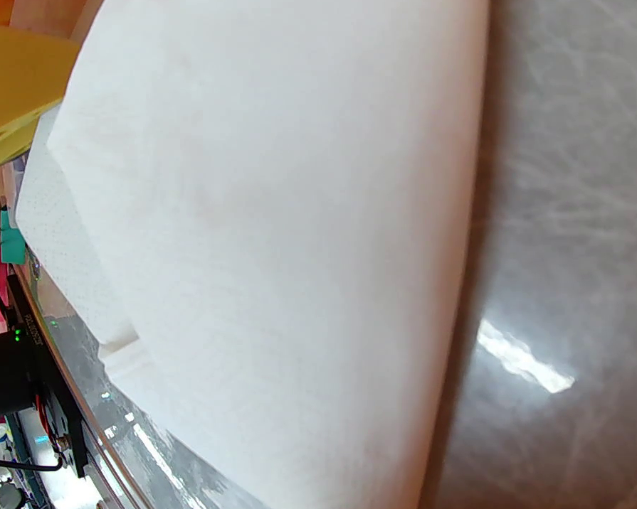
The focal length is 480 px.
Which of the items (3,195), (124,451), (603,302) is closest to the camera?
(603,302)

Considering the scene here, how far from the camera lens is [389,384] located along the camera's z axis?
6.9cm

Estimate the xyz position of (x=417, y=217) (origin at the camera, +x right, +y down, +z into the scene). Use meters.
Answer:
(0.013, -0.005, 0.062)

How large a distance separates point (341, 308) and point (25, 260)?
312 millimetres

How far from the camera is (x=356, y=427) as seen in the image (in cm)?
7.4

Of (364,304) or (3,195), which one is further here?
(3,195)

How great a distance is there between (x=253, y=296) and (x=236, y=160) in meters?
0.023

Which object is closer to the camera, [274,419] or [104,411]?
[274,419]

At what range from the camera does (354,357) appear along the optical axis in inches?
2.79

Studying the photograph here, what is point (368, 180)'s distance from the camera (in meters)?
0.064

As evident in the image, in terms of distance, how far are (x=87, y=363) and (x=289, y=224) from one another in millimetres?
184

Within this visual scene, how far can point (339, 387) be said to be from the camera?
2.90 inches

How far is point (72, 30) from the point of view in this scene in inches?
7.07

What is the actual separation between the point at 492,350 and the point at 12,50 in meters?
0.127

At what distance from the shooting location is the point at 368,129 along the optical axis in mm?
62

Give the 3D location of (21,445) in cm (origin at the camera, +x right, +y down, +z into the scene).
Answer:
(-47.9, 28.7, 59.9)

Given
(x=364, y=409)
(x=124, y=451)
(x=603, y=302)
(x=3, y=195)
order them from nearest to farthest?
1. (x=603, y=302)
2. (x=364, y=409)
3. (x=124, y=451)
4. (x=3, y=195)

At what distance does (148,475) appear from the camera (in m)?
0.175

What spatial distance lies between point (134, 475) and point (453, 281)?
19.0 centimetres

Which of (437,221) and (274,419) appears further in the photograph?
(274,419)

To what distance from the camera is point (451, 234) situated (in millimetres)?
61

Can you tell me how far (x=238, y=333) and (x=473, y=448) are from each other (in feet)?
0.146

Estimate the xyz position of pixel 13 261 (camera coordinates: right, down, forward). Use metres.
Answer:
(-0.217, -0.002, 0.287)
